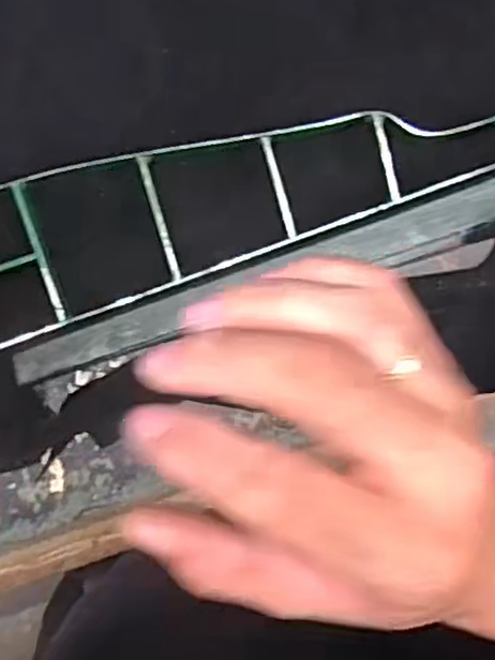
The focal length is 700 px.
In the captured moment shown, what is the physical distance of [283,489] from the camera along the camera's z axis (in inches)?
7.05

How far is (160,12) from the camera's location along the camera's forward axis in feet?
1.554

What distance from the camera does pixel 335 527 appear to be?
17.9 centimetres

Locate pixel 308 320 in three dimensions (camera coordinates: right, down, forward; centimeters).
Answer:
(1.6, -0.3, 18.5)

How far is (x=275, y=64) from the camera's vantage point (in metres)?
0.493

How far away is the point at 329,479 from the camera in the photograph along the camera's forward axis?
0.590ft

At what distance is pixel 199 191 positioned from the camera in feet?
1.592

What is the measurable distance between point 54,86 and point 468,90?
0.981 ft

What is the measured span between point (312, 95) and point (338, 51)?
0.035 metres

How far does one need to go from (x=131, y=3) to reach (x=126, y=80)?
0.169 ft

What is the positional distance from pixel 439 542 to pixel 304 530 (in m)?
0.037

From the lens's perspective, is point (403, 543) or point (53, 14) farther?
point (53, 14)

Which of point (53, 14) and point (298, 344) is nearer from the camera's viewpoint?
point (298, 344)

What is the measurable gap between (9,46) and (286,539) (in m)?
0.440

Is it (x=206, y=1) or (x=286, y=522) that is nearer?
(x=286, y=522)

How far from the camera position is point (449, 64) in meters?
0.500

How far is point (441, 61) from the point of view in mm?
498

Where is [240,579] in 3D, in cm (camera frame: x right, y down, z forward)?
(-0.2, 7.3, 21.1)

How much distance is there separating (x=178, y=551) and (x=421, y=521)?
6.9 centimetres

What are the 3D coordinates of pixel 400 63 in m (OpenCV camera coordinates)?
(0.109, -0.191, 0.493)

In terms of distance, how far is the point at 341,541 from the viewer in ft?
0.589
